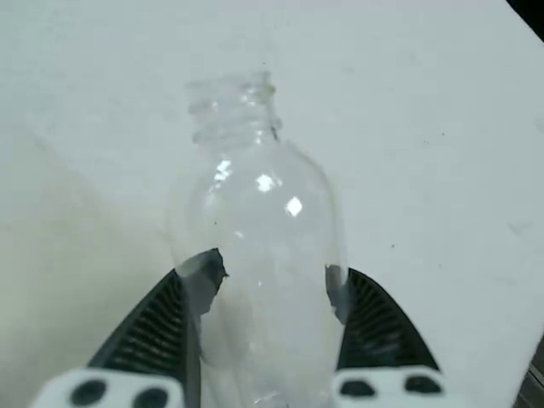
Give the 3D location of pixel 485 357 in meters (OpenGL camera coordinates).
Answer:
(0.104, -0.075, -0.186)

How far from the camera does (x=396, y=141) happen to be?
0.202 metres

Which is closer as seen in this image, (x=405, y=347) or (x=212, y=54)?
(x=405, y=347)

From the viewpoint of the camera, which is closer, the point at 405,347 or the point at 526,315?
the point at 405,347

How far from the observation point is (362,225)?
182 millimetres

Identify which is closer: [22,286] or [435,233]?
[22,286]

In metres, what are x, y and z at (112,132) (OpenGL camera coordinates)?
(-0.064, 0.029, -0.156)

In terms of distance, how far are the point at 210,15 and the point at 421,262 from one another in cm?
15.6

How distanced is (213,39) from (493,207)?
173mm

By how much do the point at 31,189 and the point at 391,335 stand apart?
0.130m

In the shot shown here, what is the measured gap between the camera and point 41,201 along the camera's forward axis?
0.140 metres

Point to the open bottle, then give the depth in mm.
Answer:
(256, 221), 150 mm

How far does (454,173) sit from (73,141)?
186 millimetres

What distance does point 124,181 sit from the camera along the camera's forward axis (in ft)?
0.499

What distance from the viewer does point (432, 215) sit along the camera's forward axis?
197mm

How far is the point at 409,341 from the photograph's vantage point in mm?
86

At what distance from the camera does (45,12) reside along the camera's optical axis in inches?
6.30

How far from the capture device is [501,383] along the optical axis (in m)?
0.185
